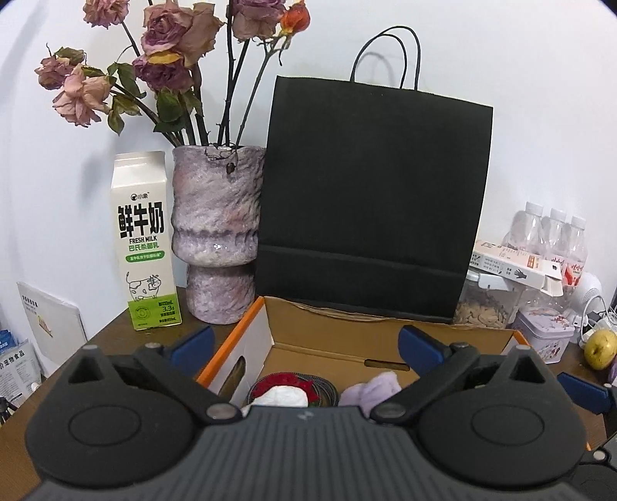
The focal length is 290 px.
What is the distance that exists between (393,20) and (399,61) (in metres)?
0.076

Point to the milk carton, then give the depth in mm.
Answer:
(144, 241), 314 mm

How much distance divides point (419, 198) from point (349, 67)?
0.756 ft

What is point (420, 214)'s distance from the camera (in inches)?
11.79

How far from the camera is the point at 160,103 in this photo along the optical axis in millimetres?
285

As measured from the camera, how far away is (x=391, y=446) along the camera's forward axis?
47mm

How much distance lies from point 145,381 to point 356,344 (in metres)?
0.286

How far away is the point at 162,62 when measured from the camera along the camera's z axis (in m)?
0.191

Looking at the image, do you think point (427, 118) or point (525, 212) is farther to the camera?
point (525, 212)

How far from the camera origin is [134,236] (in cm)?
30.5

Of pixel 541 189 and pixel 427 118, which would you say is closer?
pixel 427 118

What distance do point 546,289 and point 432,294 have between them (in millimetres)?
160

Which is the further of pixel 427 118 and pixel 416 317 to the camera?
pixel 416 317

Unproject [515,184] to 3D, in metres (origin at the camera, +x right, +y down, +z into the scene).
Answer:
(0.340, -0.118, 0.369)

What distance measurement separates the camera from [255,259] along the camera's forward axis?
37.8 cm

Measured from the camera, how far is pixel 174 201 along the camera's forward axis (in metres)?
0.333

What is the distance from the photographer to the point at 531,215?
0.353 meters

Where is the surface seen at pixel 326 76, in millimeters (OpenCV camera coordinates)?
(29, -266, 364)

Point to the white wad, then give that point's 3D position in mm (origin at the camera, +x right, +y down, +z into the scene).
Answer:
[284, 397], at (-19, 117, 219)
